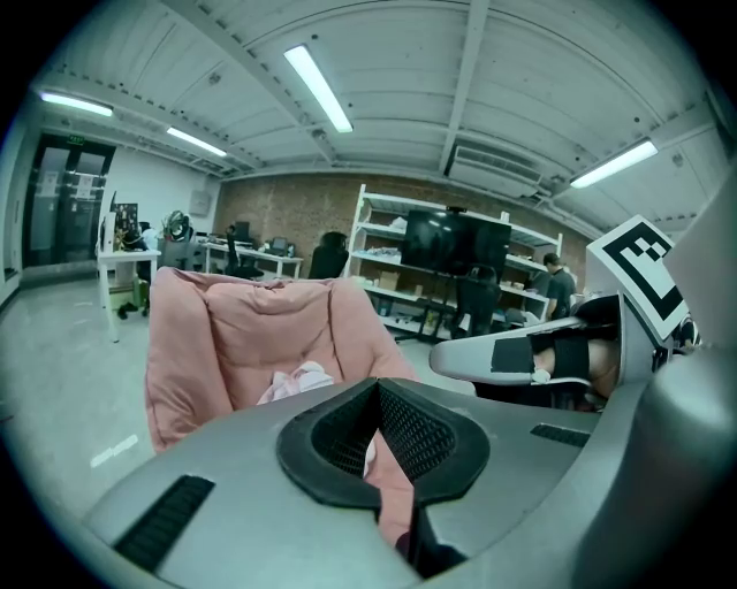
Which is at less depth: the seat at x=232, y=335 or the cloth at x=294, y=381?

the seat

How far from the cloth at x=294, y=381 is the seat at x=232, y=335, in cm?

About 20.3 cm, straight-line.

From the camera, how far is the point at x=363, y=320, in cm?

Depth: 59.0 cm.

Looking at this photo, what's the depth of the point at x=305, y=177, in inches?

Maybe 120.7 in.

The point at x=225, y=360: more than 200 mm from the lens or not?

Yes

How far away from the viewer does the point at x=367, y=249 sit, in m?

Depth: 2.918 m.

